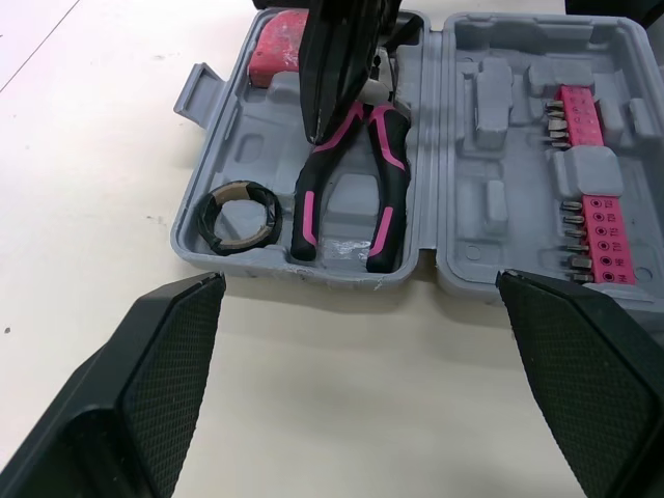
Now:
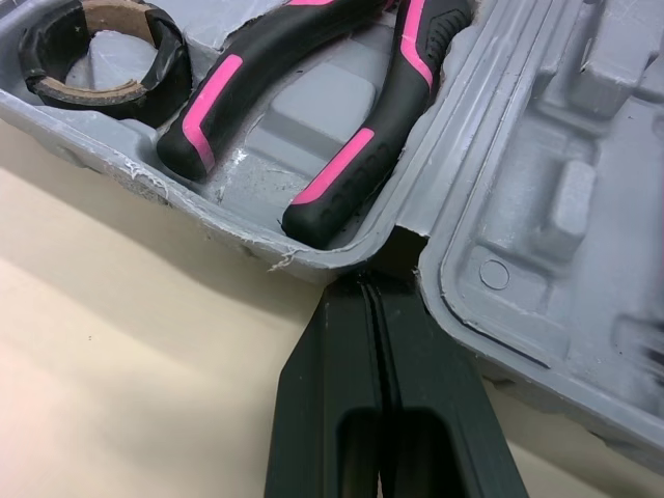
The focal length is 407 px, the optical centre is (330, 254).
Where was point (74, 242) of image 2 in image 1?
[141, 276]
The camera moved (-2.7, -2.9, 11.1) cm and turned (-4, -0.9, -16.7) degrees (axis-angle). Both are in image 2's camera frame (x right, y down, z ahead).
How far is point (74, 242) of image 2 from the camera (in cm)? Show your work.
Same point in image 1: (141, 276)
Lens distortion: small
Corrected for the turn = (141, 276) rotated by (4, 0.9, 16.7) degrees = (154, 194)
Shift in x = 154 − 74 = 80 px
Pixels from centre = 154 − 330 = -176 px
Depth = (focal length × move right − pixels from centre × move ahead) / shift = (407 × (-2.7) − (-176) × 11.1) / 80 = (-1098.9 − (-1953.6)) / 80 = 854.7 / 80 = 10.7 cm
